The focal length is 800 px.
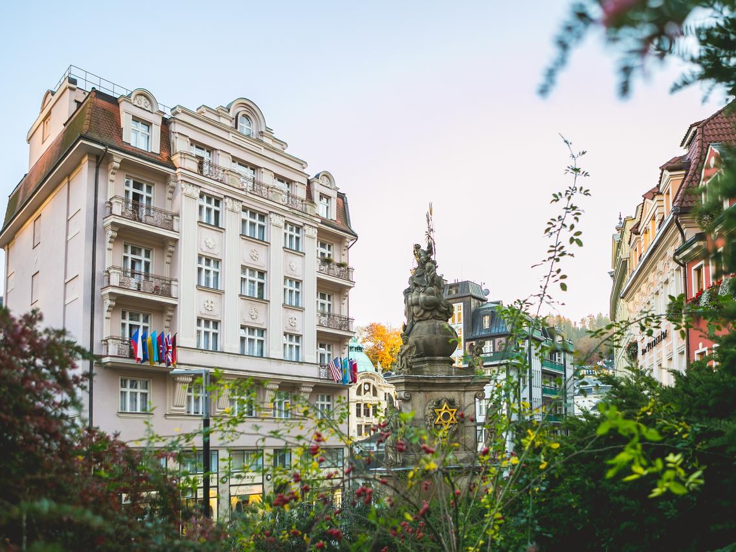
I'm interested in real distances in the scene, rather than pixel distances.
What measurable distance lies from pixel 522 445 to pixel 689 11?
5.34 metres

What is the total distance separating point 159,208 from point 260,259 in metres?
4.96

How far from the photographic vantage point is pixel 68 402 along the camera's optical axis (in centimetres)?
493

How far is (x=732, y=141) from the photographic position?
2358 cm

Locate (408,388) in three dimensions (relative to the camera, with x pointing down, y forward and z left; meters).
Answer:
(2.07, 14.72, -0.75)

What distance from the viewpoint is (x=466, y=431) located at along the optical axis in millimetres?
14884

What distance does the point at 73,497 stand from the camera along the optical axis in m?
4.64

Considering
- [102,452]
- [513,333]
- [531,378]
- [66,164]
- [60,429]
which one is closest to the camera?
[60,429]

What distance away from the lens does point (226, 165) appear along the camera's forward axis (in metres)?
32.2

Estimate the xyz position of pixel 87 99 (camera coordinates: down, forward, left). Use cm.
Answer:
(-631, 2865, 1006)

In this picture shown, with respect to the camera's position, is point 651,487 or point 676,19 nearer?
point 676,19

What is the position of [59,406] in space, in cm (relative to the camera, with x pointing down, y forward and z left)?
(85, 520, 200)

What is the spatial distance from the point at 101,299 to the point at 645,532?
22565mm

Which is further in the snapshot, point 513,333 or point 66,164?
point 66,164

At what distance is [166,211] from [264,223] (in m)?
5.13

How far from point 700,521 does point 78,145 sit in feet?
79.2

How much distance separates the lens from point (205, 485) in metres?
9.84

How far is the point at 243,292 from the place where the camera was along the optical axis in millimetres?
32029

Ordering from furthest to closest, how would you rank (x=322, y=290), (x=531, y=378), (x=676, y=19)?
1. (x=322, y=290)
2. (x=531, y=378)
3. (x=676, y=19)

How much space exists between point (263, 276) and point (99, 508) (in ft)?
93.3

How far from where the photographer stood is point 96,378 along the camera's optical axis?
2618 centimetres

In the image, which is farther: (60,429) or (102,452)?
(102,452)

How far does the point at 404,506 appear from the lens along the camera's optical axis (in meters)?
6.55
